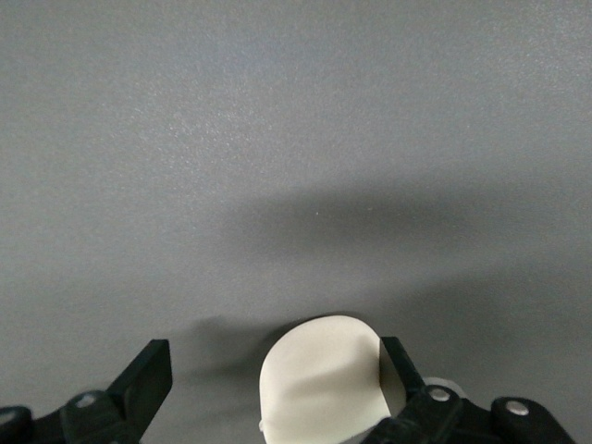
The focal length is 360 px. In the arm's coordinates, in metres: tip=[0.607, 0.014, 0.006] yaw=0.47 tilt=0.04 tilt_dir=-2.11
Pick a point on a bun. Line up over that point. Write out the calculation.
Bun: pixel (324, 379)
Going straight down, the gripper lands at: (276, 361)
Gap right in the image ≈ 0.021 m
Gap up in the image ≈ -0.007 m
Image right, in the arm's axes = (cos(yaw), sin(yaw)) = (cos(0.47), sin(0.47)) = (0.892, 0.453)
Image up, in the arm's axes = (-sin(yaw), cos(yaw)) = (-0.453, 0.892)
Move = gap right × image right + gap up × image up = 0.021 × (0.892, 0.453) + (-0.007) × (-0.453, 0.892) = (0.022, 0.003) m
New position = tip + move = (0.607, 0.014) + (0.022, 0.003) = (0.629, 0.017) m
Length of the move = √(0.022² + 0.003²) = 0.022 m
Already lined up (within 0.02 m)? 0.022 ≥ 0.02, so no
